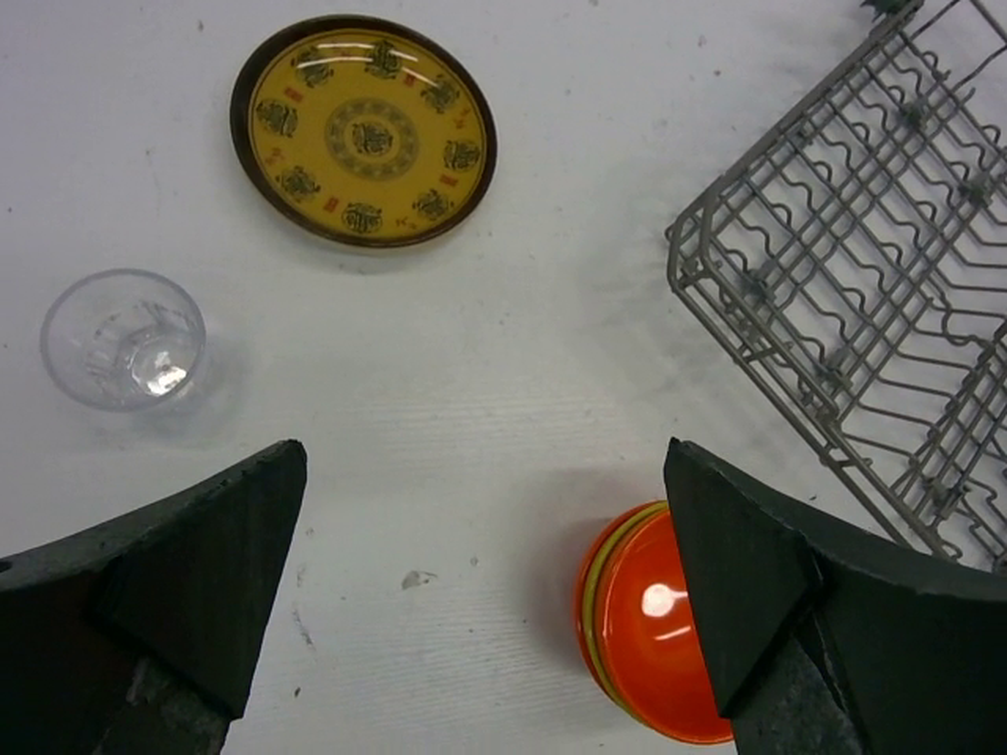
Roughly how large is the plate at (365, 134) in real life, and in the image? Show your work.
Physical size ~ 15.1 cm
Opposite edges: (241, 71), (485, 192)
Apparent size = sqrt((485 - 241)**2 + (192 - 71)**2) = 272 px
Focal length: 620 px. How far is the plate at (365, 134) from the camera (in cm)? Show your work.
Depth = focal length * physical size / apparent size = 620 * 15.1 / 272 = 34.4 cm
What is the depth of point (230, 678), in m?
0.110
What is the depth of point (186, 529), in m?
0.094
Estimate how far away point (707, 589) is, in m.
0.118
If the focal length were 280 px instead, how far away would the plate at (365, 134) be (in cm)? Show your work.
Depth = focal length * physical size / apparent size = 280 * 15.1 / 272 = 15.5 cm
